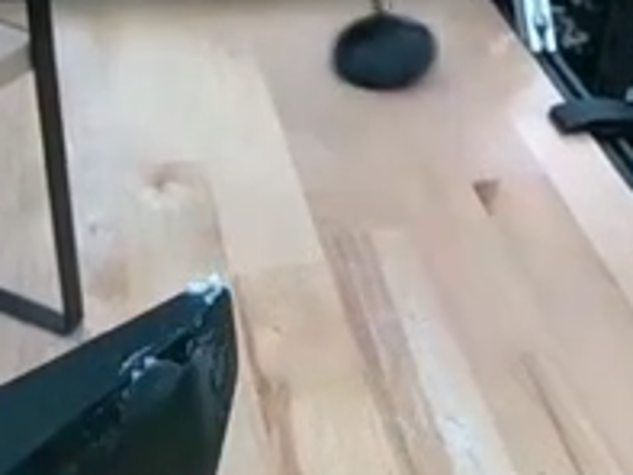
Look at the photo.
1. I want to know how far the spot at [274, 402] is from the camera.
Approximately 46 cm.
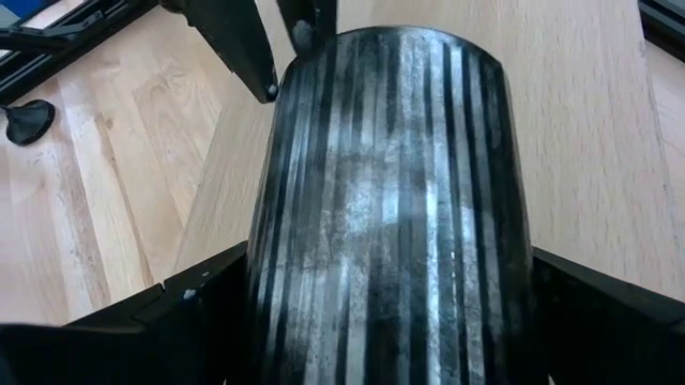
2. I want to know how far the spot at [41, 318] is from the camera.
Approximately 35 cm.
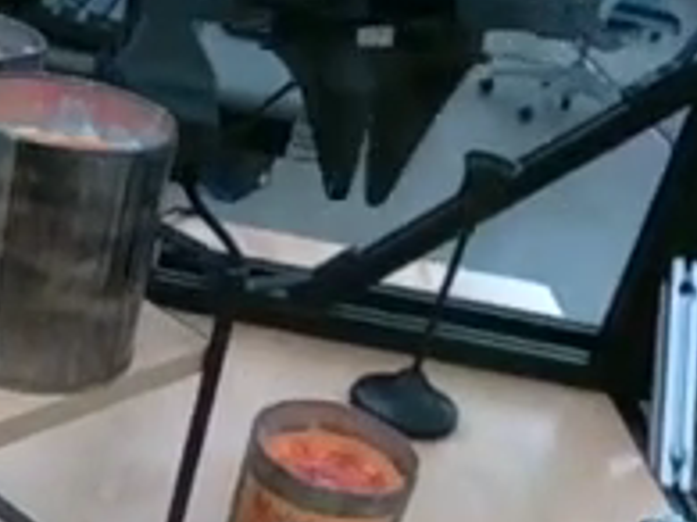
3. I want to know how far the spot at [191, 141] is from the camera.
Approximately 77 cm.
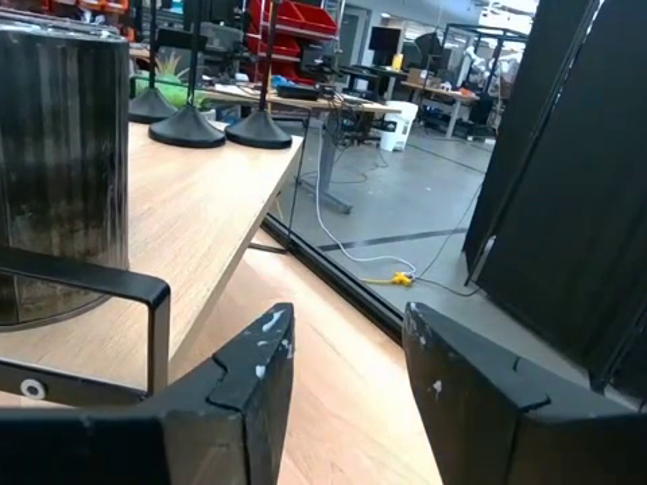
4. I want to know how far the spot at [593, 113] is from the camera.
Approximately 193 cm.
